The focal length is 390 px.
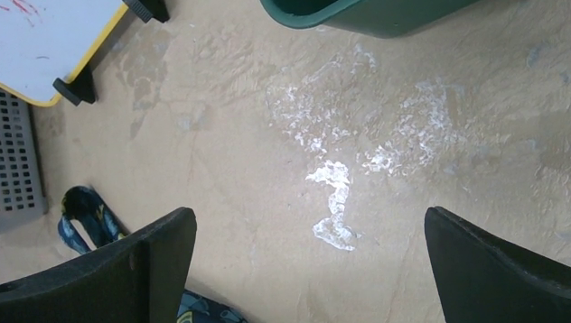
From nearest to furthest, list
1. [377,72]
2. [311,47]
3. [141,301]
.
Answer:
[141,301]
[377,72]
[311,47]

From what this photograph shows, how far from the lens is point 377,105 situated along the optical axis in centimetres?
23.4

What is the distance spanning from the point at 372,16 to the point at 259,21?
0.139 metres

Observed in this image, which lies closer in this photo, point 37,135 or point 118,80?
point 118,80

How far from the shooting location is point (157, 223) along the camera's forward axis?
127 mm

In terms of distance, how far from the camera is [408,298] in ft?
0.751

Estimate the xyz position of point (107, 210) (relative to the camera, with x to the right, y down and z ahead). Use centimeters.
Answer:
(-19.8, 5.5, 45.0)

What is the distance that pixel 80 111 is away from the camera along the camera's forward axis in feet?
1.554

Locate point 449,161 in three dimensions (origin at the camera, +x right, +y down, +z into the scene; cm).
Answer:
(9.0, 0.0, 20.9)

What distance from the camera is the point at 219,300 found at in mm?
340

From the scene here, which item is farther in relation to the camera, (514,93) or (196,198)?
(196,198)

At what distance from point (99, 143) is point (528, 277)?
45.6 centimetres

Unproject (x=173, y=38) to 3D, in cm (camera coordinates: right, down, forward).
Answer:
(-9.7, -10.8, 35.4)

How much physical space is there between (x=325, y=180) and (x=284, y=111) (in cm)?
5.9

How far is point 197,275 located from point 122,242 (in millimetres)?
263

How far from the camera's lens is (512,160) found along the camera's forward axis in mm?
189

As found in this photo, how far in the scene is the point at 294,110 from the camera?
27.4 centimetres

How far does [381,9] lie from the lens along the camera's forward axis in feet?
0.534

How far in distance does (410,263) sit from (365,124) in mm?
88

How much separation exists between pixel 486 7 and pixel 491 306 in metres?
0.161

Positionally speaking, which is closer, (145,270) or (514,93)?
(145,270)

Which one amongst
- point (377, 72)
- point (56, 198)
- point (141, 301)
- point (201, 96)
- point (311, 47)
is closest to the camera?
point (141, 301)

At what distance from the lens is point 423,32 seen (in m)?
0.213
